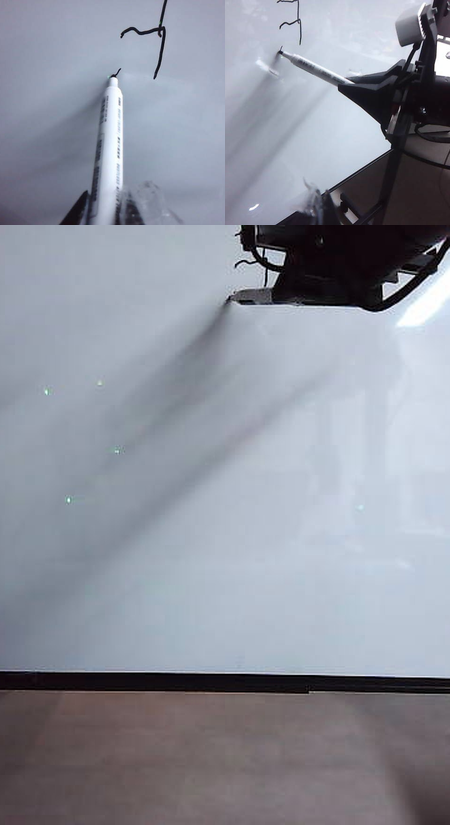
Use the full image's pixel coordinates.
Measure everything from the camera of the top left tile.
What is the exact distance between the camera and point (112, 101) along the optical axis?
0.436 ft

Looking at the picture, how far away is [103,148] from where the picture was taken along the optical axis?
0.110 meters

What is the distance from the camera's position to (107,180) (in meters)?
0.099

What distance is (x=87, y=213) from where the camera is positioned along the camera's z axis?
8.5 centimetres

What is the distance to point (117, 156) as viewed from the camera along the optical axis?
10.9 centimetres

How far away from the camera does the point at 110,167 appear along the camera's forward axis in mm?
103

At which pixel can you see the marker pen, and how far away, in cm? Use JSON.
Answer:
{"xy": [109, 149], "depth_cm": 11.0}

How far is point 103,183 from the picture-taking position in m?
0.098
